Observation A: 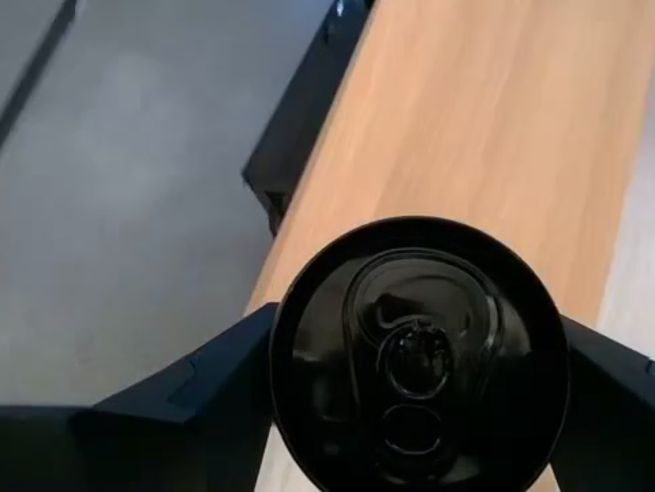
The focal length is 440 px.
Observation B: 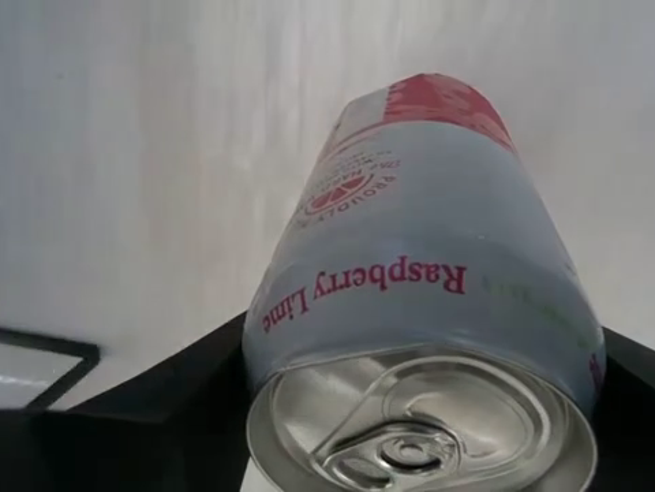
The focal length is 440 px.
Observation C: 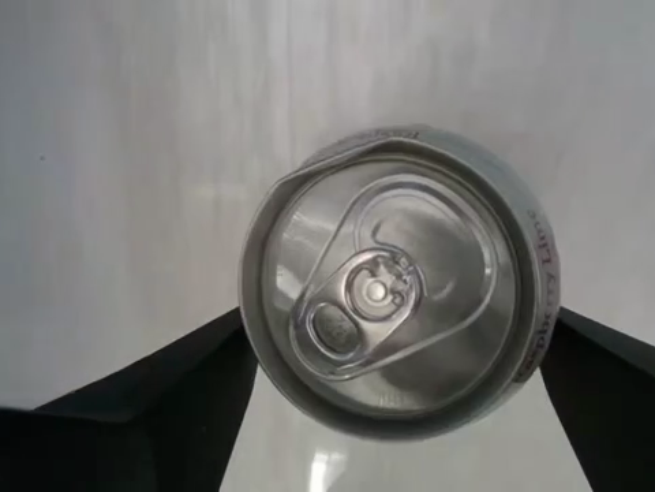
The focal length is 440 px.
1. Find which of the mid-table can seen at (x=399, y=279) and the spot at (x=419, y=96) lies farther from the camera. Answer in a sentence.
I think the spot at (x=419, y=96).
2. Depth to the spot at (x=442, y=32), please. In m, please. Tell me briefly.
0.17 m from the camera.
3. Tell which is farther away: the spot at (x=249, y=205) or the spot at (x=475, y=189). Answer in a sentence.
The spot at (x=249, y=205) is further away.
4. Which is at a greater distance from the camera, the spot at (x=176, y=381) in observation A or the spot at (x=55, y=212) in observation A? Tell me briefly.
Farther: the spot at (x=55, y=212) in observation A
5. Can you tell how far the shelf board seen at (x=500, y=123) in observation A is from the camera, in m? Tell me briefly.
Approximately 0.29 m.
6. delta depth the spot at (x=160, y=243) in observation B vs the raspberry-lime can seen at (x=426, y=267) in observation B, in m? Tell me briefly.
Approximately 0.18 m.
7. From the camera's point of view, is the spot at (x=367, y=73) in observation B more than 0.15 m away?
Yes.
